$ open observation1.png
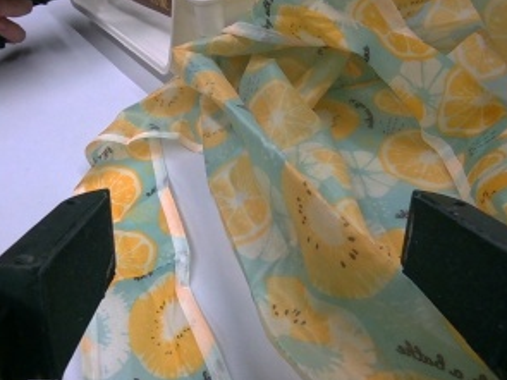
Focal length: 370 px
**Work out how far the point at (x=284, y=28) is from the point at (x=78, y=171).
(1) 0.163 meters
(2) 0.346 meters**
(1)

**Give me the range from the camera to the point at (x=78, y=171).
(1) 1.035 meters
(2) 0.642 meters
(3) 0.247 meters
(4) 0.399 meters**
(3)

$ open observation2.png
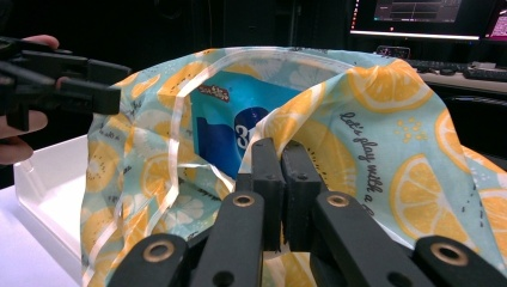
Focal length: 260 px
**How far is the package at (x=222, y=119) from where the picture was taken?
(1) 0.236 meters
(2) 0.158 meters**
(1)

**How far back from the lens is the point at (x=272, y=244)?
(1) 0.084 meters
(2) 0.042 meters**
(1)

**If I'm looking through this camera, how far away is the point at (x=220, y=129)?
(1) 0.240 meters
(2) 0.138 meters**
(1)

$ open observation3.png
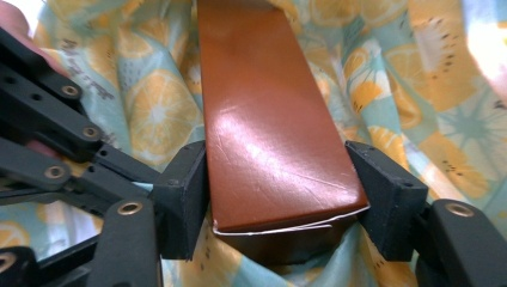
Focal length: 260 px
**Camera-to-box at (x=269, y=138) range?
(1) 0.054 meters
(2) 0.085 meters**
(2)

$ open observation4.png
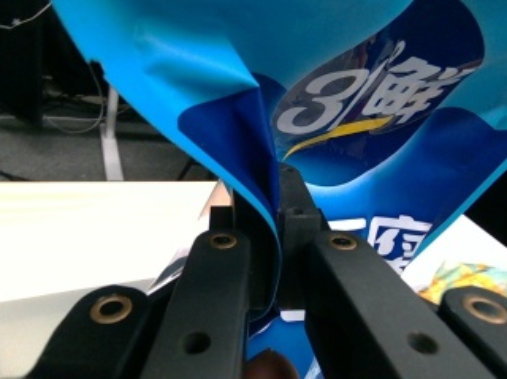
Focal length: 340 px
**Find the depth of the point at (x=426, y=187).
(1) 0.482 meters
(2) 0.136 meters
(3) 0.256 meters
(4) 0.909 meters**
(2)

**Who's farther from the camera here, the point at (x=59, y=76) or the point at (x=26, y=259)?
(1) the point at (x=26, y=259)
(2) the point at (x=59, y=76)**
(2)

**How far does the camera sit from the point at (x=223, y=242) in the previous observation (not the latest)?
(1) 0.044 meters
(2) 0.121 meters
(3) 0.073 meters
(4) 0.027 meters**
(3)

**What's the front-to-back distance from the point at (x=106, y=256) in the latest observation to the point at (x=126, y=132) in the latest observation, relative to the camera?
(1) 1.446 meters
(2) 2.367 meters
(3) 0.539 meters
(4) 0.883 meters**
(1)

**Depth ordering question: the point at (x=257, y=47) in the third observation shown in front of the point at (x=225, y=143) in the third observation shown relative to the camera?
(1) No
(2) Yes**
(1)

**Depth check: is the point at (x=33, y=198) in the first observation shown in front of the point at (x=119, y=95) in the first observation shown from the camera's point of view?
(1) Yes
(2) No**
(1)

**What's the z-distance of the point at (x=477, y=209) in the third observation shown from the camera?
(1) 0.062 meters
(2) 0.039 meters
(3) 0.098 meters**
(1)

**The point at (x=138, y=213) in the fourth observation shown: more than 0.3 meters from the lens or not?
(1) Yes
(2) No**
(1)

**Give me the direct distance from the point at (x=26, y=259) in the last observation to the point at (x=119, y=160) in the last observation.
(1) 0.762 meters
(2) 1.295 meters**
(2)

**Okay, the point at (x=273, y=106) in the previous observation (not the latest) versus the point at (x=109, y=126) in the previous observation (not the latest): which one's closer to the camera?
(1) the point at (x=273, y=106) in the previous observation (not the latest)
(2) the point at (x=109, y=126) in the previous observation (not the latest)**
(1)

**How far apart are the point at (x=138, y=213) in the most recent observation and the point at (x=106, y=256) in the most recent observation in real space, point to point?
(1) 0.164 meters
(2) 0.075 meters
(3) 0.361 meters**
(2)

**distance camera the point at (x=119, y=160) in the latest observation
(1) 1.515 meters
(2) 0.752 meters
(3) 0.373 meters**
(1)

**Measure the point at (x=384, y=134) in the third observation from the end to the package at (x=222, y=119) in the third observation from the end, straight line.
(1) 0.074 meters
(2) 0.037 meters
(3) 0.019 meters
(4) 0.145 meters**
(4)

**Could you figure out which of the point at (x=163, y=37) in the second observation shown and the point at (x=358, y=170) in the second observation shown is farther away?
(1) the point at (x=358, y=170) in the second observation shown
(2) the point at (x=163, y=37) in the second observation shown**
(2)

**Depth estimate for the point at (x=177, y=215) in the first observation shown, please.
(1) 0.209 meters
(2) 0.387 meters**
(1)

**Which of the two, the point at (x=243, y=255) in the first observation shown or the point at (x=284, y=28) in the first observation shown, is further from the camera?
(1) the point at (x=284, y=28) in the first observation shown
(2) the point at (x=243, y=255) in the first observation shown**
(1)

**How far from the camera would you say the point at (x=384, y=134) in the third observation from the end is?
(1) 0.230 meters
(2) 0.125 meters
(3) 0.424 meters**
(2)

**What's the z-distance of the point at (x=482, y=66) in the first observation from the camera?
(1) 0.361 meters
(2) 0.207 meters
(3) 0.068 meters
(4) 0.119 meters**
(2)

